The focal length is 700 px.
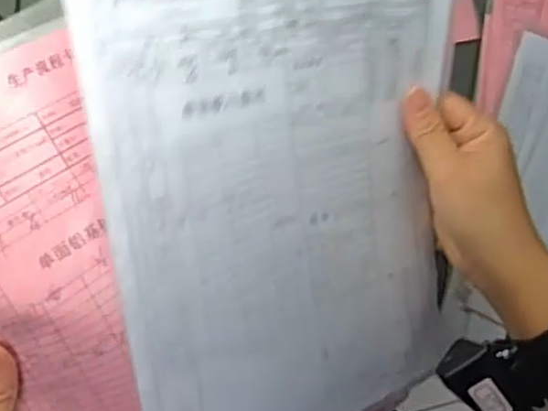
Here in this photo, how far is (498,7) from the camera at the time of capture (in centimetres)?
63.7

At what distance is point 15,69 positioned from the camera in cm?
32.9

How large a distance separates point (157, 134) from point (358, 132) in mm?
129

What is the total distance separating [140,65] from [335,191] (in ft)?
0.464

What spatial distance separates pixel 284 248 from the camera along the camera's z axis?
0.394m

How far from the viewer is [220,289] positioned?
37.4 cm

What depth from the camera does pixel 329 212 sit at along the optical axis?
0.411m

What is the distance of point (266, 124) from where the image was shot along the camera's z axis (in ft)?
1.235

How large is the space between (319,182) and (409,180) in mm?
71

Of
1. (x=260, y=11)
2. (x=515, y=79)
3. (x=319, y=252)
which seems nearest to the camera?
(x=260, y=11)

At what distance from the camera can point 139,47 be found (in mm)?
328

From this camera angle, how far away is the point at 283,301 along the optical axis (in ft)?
1.305

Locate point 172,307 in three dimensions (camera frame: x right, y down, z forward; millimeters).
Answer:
(-52, 51, 360)

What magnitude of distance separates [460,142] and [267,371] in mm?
175

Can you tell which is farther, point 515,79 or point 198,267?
point 515,79

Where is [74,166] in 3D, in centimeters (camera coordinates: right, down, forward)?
(-9.7, -1.9, 34.0)

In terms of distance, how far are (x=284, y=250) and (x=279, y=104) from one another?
81 mm

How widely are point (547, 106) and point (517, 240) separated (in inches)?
10.30

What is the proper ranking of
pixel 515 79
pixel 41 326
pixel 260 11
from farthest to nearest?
1. pixel 515 79
2. pixel 260 11
3. pixel 41 326

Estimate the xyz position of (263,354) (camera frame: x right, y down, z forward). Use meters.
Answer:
(-0.006, 0.083, 0.397)

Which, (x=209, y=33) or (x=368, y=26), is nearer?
(x=209, y=33)

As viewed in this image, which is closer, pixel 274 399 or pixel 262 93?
pixel 262 93

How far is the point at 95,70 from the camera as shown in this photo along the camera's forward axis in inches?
12.51
